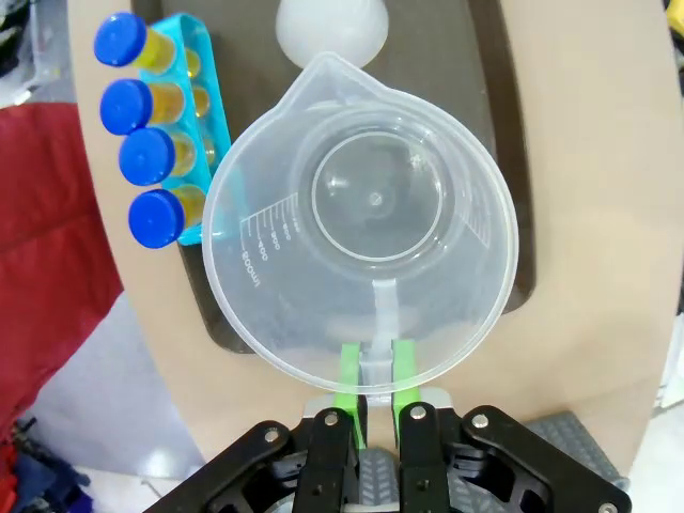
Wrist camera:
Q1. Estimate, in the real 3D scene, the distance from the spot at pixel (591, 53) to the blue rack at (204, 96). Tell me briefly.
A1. They're about 32.8 cm apart.

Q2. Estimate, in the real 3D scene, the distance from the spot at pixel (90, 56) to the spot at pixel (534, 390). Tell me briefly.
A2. They're about 56.6 cm apart.

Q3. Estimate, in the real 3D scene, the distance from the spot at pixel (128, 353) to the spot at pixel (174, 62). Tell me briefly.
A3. They're about 158.6 cm apart.

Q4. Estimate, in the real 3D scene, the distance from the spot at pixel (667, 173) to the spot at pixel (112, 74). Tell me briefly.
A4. They're about 54.5 cm apart.

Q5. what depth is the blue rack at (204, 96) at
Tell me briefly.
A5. It's 25.1 cm away.

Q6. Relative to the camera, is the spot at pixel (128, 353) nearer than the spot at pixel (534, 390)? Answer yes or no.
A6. No

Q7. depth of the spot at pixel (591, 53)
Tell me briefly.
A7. Looks like 26.1 cm.

